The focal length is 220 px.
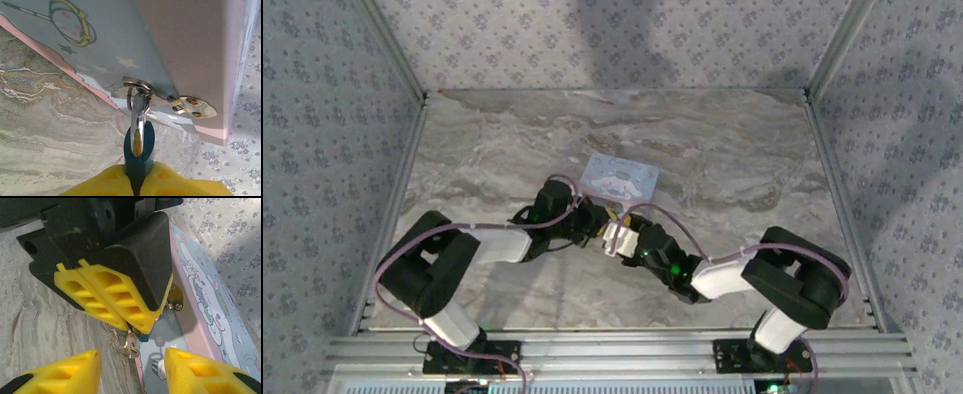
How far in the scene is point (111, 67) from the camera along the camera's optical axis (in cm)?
8.6

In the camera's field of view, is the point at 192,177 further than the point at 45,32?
Yes

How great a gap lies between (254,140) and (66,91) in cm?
59.7

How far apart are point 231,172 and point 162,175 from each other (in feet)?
2.006

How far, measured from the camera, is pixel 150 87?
0.088 metres

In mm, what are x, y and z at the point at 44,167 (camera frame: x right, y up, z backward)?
(-51, -41, -133)

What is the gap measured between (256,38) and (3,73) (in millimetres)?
670

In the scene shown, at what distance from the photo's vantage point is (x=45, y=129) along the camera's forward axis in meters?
0.124

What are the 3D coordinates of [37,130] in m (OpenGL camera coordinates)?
(-0.050, -0.017, -0.119)

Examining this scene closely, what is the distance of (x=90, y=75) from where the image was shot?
0.108 metres

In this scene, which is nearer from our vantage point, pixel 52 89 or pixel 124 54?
pixel 124 54

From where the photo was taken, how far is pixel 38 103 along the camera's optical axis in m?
0.115

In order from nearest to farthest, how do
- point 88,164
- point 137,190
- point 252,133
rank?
point 137,190, point 88,164, point 252,133

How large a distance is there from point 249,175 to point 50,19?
0.657m

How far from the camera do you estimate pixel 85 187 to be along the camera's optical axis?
72 mm

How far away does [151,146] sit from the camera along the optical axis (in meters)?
0.080

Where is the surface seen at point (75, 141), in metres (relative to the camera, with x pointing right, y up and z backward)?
(-0.037, -0.030, -0.151)

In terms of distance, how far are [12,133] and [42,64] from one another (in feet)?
0.118

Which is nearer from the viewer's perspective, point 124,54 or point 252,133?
point 124,54

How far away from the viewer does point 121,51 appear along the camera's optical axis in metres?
0.069

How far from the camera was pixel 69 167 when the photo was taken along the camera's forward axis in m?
0.154

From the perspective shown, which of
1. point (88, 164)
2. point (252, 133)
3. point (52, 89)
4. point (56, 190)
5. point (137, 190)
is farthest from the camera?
point (252, 133)

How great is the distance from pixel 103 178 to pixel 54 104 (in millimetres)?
62
